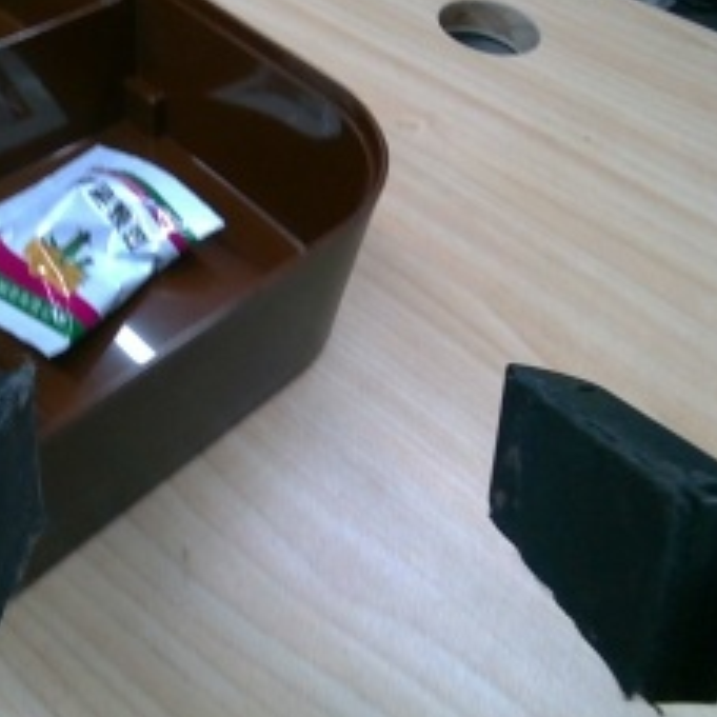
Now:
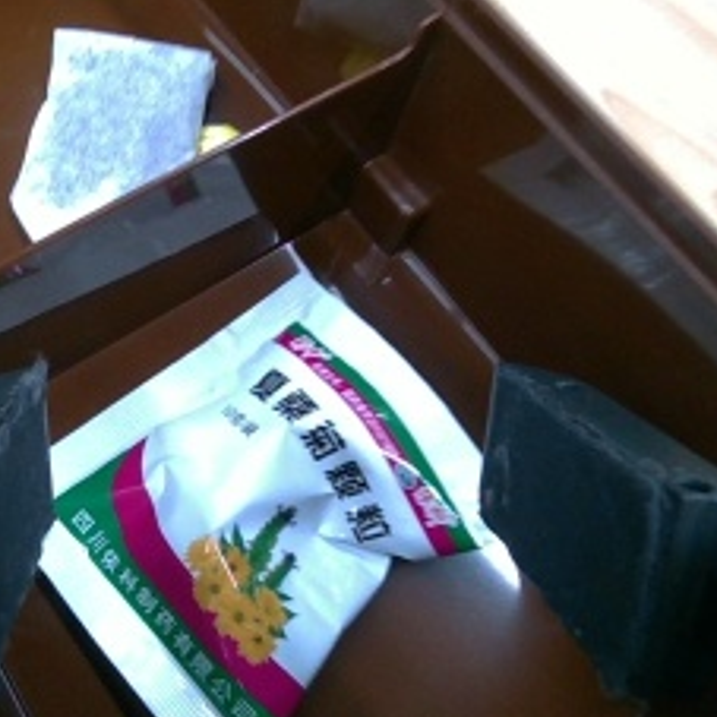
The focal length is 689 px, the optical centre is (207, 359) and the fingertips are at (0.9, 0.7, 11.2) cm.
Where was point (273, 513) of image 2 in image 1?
[75, 231]
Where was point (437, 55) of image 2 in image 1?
[141, 1]
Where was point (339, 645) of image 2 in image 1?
[126, 303]
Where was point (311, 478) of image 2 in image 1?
[98, 216]
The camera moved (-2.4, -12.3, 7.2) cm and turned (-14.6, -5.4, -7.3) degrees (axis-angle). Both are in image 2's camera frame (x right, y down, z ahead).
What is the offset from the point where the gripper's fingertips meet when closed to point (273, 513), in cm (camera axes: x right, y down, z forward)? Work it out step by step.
Same point in image 1: (75, 231)
Lens distortion: small
Corrected for the turn = (75, 231) rotated by (14.6, 5.4, 7.3) degrees = (163, 26)
Shift in y = 26 - 513 = -487 px
Pixels from centre = 26 - 359 = -333 px
Depth = (focal length * move down - pixels from centre * move ahead) / shift = (689 * (-12.3) - (-333) * 7.2) / (-487) = (-8474.7 - (-2397.6)) / (-487) = -6077.1 / (-487) = 12.5 cm
Right of the camera = (x - centre x) * depth / focal length = (273 - 207) * 12.5 / 689 = 1.2 cm
Down from the camera = (y - centre y) * depth / focal length = (513 - 359) * 12.5 / 689 = 2.8 cm
Offset = (right, down, depth) - fingertips = (1.2, 2.8, 12.5) - (0.9, 0.7, 11.2) = (0.3, 2.1, 1.3) cm
Between the fingers? no
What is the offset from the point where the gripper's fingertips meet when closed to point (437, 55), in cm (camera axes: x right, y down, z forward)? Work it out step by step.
Same point in image 1: (141, 1)
Lens distortion: small
Corrected for the turn = (141, 1) rotated by (14.6, 5.4, 7.3) degrees = (267, -264)
Shift in y = -264 - 55 = -319 px
Pixels from centre = -264 - 359 = -623 px
Depth = (focal length * move down - pixels from centre * move ahead) / shift = (689 * (-12.3) - (-623) * 7.2) / (-319) = (-8474.7 - (-4485.6)) / (-319) = -3989.1 / (-319) = 12.5 cm
Right of the camera = (x - centre x) * depth / focal length = (437 - 207) * 12.5 / 689 = 4.2 cm
Down from the camera = (y - centre y) * depth / focal length = (55 - 359) * 12.5 / 689 = -5.5 cm
Offset = (right, down, depth) - fingertips = (4.2, -5.5, 12.5) - (0.9, 0.7, 11.2) = (3.3, -6.2, 1.3) cm
Between the fingers? no
